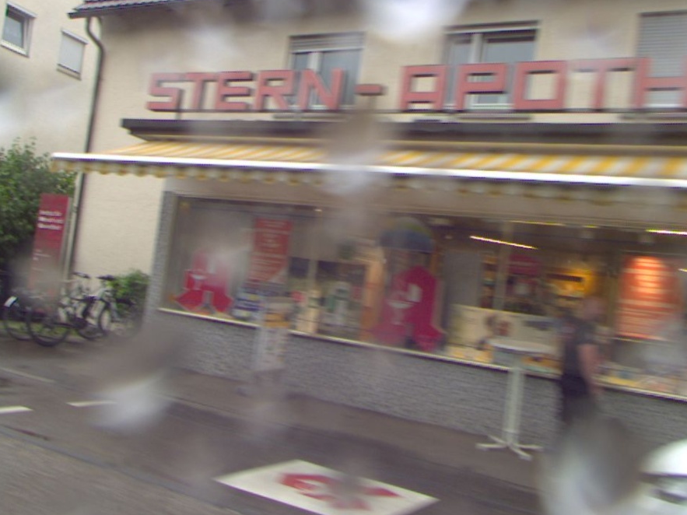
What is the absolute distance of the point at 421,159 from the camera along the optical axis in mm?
8431

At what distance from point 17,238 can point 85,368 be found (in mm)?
7811

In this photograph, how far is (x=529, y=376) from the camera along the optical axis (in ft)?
28.3

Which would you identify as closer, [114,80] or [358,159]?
[358,159]

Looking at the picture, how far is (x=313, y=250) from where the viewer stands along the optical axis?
10558 millimetres

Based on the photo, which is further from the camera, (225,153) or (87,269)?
(87,269)

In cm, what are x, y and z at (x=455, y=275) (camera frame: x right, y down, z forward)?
(139, 22, 975)

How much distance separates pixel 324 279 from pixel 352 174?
123 inches

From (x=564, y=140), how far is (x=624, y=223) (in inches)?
42.8

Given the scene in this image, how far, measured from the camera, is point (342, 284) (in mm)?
10205

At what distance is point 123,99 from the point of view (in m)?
14.6

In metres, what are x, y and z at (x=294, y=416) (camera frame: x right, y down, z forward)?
(-0.56, 1.70, 8.47)

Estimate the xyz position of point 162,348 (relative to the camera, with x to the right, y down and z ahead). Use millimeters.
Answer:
(-2664, 1277, 11057)

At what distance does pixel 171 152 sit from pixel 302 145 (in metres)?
1.70

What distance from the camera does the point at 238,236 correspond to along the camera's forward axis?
1130 cm

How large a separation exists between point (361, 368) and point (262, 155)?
9.19 ft

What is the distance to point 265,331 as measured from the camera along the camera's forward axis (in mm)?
9331

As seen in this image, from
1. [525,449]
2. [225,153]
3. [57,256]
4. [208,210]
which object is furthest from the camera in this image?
[57,256]

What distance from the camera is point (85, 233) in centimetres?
1475

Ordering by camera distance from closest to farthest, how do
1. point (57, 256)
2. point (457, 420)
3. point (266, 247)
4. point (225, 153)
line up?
point (457, 420)
point (225, 153)
point (266, 247)
point (57, 256)

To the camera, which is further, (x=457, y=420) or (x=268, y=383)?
(x=268, y=383)

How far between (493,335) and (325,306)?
7.94 ft

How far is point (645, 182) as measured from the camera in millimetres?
7535
